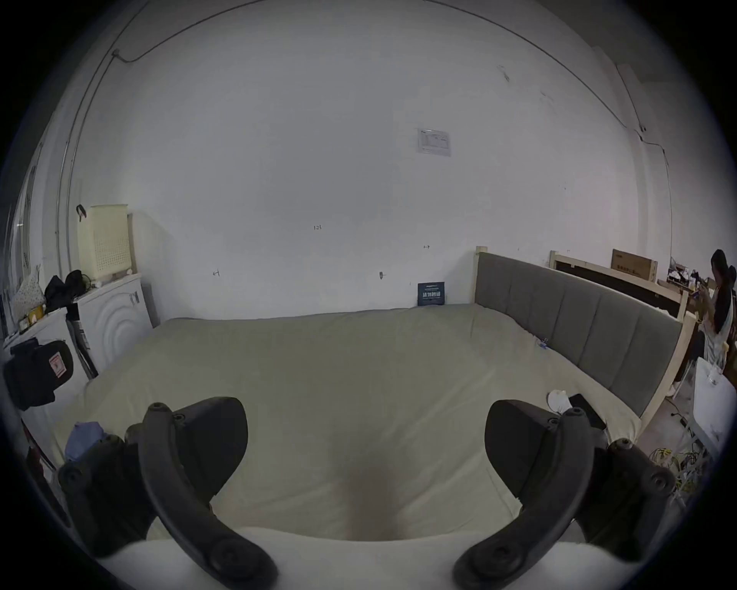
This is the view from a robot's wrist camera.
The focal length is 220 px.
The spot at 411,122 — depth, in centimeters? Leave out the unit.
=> 98.0
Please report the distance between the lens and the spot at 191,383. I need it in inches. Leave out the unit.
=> 21.2
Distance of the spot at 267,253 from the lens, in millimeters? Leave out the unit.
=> 1092
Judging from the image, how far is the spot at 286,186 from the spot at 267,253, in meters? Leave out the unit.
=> 0.374
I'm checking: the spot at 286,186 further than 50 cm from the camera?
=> Yep
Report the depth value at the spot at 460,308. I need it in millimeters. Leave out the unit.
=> 1143
